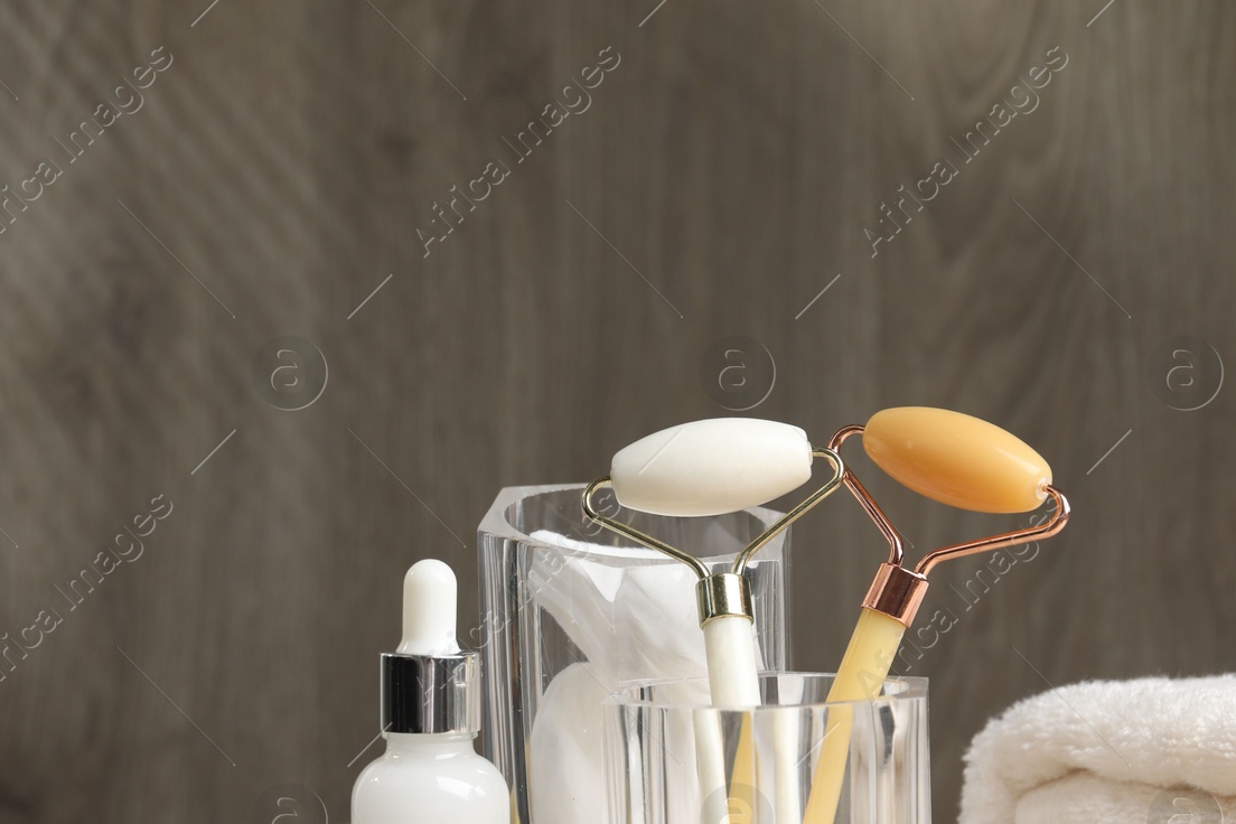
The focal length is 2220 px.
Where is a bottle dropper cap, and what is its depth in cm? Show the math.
Pixel: (430, 659)
Edge pixels: (430, 561), (430, 733)
Span in the image = 733 − 561 = 172 px
True span ≈ 3.7 cm
Depth = focal length × true span / span in the image = 2220 × 3.7 / 172 = 47.8 cm
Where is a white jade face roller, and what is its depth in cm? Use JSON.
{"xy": [733, 683], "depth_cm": 46.7}
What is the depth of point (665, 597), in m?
0.514
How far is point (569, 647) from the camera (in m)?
0.526
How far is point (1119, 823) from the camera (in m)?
0.569
